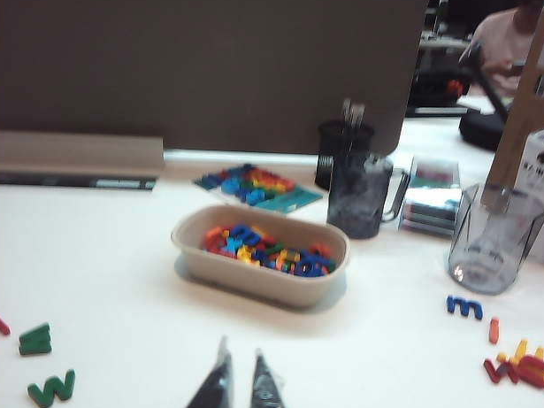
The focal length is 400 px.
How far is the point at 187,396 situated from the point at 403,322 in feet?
0.701

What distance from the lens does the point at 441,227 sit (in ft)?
1.773

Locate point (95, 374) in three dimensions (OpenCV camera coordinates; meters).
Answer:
(-0.140, 0.136, 0.323)

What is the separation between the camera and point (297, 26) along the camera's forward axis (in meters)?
0.635

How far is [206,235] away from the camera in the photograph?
477 mm

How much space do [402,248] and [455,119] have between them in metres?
0.770

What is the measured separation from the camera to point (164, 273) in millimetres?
442

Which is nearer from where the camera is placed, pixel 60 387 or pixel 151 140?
pixel 60 387

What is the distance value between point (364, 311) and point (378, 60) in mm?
440

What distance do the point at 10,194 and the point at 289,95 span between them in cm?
45.4

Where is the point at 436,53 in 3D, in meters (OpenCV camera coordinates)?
(1.725, -1.576, 4.214)

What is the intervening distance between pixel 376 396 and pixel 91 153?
1.908 ft

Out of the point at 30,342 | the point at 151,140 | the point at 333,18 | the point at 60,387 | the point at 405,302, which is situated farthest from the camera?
the point at 151,140

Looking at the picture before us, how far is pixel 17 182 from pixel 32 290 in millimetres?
290

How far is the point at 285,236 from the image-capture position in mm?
476

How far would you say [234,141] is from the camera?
72.4 cm

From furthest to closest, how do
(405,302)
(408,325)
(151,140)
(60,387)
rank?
(151,140) → (405,302) → (408,325) → (60,387)

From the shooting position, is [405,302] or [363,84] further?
[363,84]

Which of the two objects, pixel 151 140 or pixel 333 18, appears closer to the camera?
pixel 333 18

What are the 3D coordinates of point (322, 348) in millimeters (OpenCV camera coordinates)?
(45, 129, 359)

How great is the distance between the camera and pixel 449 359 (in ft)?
1.161

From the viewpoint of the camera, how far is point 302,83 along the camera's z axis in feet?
2.222

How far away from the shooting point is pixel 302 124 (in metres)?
0.713
